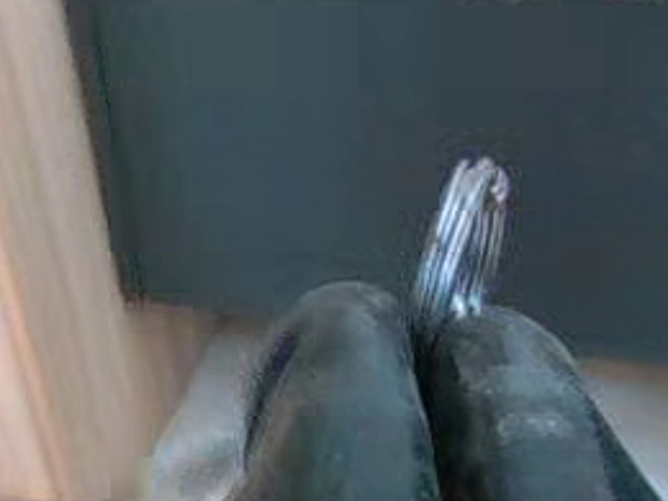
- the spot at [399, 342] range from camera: 8 centimetres
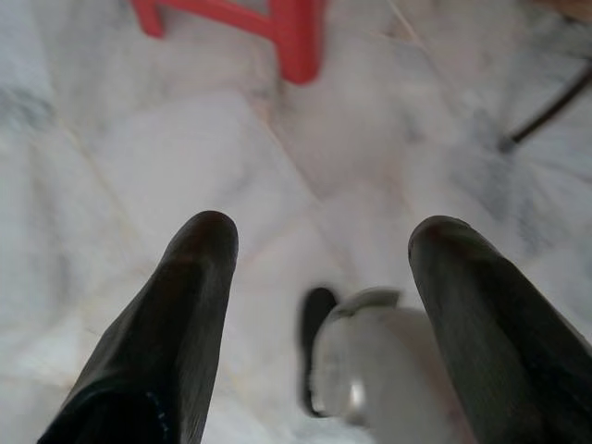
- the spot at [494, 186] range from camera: 64 centimetres
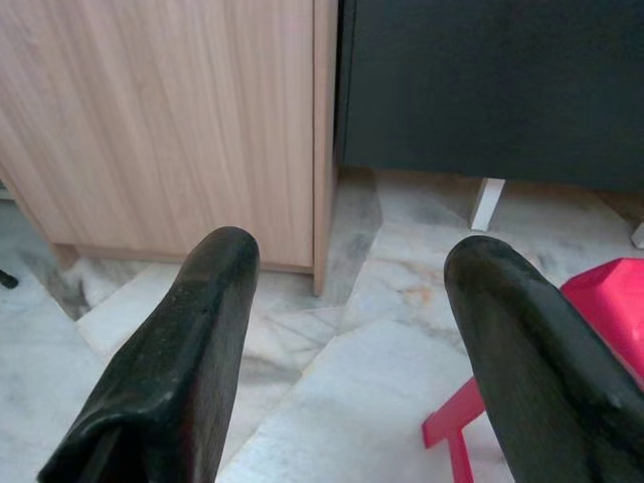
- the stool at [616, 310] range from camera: 30 centimetres
